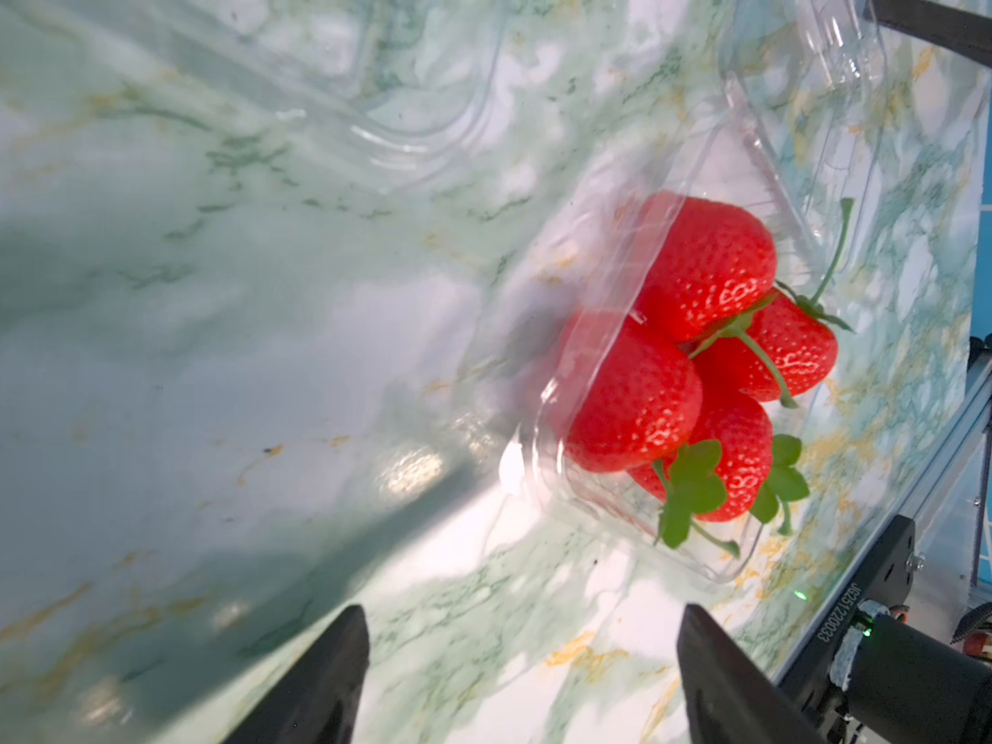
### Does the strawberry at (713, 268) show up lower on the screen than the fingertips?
no

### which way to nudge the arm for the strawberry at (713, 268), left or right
right

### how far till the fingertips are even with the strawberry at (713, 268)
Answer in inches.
about 2.1 in

